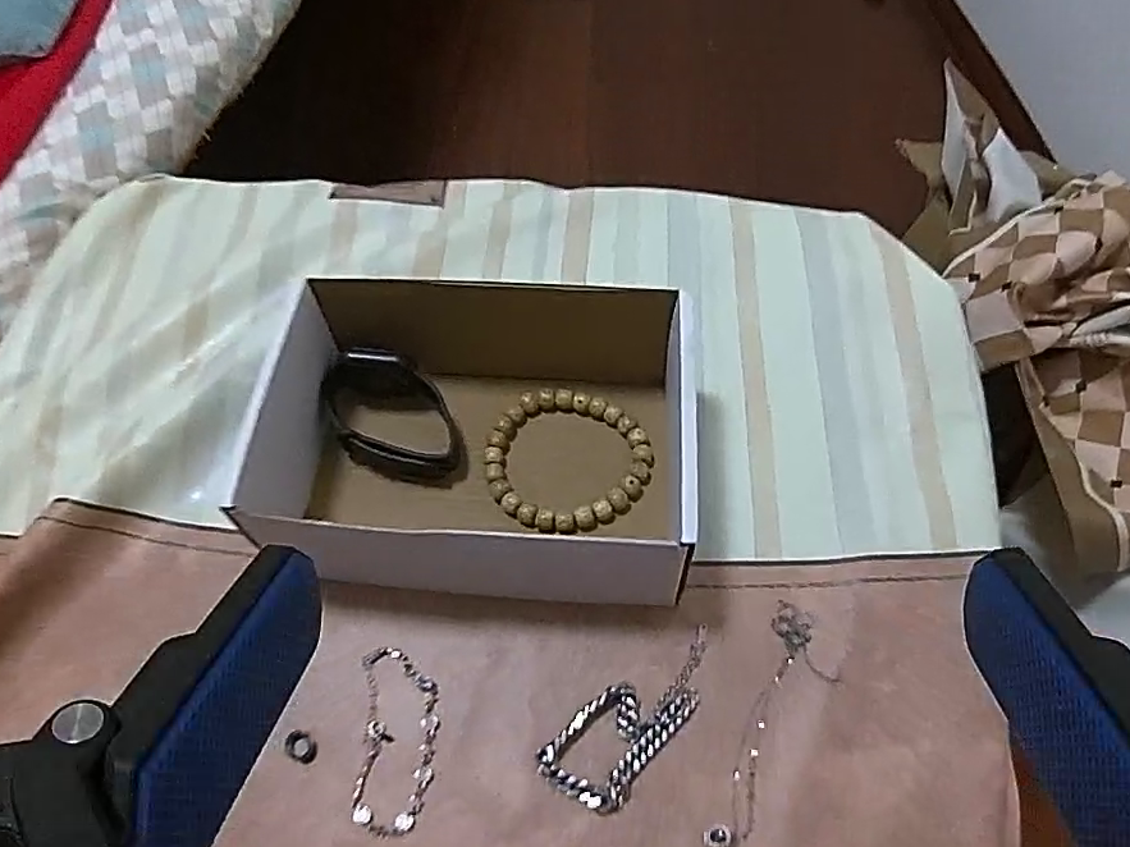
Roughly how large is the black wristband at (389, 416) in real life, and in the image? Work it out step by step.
Physical span ~ 7.2 cm
Edge pixels: (351, 350), (427, 482)
Apparent span = sqrt((427 - 351)**2 + (482 - 350)**2) = 152 px
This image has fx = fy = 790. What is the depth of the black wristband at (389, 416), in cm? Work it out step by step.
Distance = focal length * physical span / apparent span = 790 * 7.2 / 152 = 37.4 cm
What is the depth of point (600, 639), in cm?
31.5
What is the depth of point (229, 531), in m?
0.332
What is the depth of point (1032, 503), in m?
0.721
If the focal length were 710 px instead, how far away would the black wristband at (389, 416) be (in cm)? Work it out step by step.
Distance = focal length * physical span / apparent span = 710 * 7.2 / 152 = 33.6 cm
